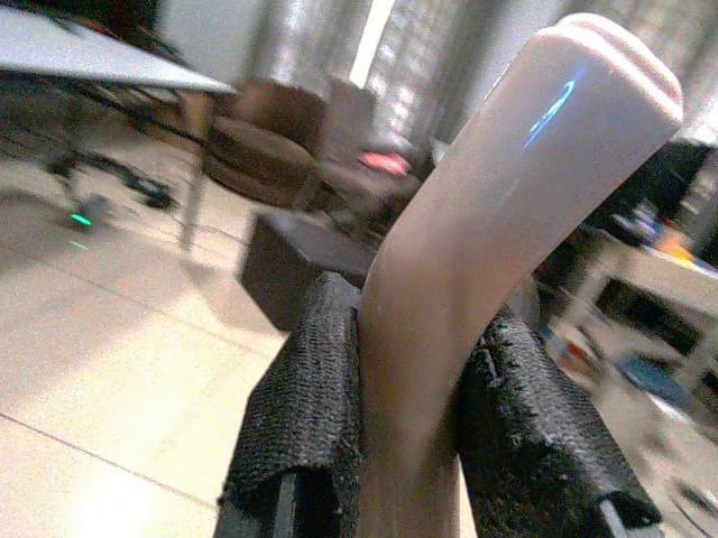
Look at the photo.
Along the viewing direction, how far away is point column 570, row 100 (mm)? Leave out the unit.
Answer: 63
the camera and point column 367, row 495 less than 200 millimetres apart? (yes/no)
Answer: Yes.
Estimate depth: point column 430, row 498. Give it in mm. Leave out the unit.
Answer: 78
